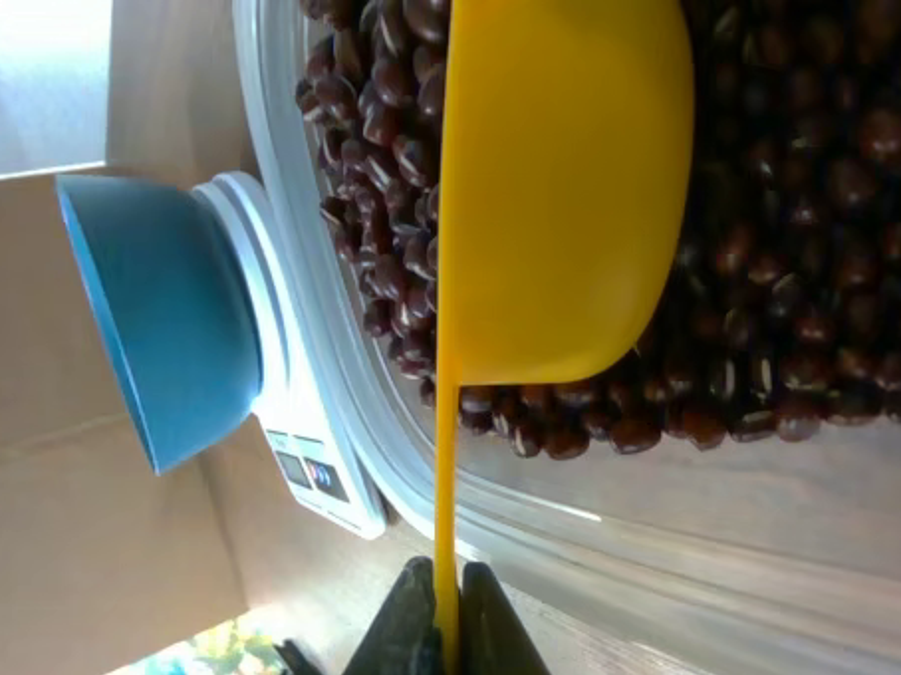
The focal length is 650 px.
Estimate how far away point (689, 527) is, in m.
0.165
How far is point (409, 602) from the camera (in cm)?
7.7
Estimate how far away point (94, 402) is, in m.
1.062
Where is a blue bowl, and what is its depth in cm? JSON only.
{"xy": [155, 259], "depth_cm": 30.3}
